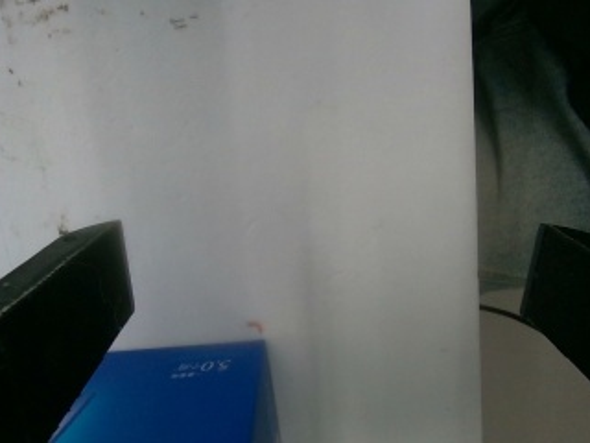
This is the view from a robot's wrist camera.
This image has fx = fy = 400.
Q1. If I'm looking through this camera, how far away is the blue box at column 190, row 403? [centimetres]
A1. 20.6cm

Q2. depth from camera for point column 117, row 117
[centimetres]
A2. 23.5cm

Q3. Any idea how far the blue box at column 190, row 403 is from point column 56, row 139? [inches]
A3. 6.8in

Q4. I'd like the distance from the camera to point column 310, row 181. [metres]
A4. 0.243m

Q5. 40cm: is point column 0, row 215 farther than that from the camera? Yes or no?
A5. no

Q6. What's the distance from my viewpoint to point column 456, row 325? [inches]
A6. 10.4in

